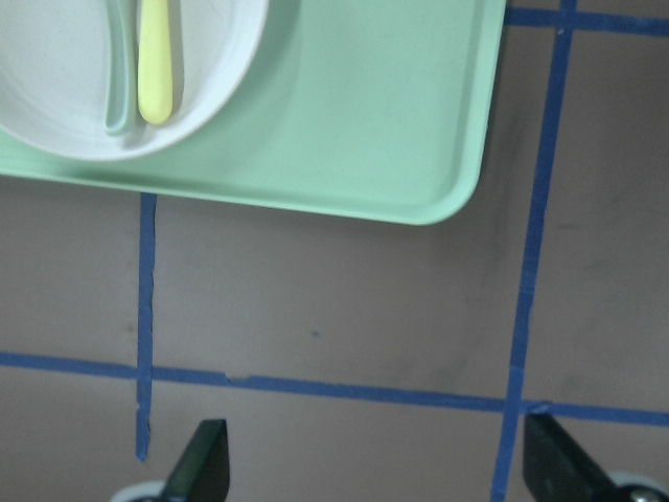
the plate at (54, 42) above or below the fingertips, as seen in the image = Above
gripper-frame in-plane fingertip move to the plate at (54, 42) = Left by 18.1cm, up by 16.9cm
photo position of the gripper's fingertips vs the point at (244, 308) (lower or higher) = Lower
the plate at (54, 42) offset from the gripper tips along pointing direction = 14.4cm
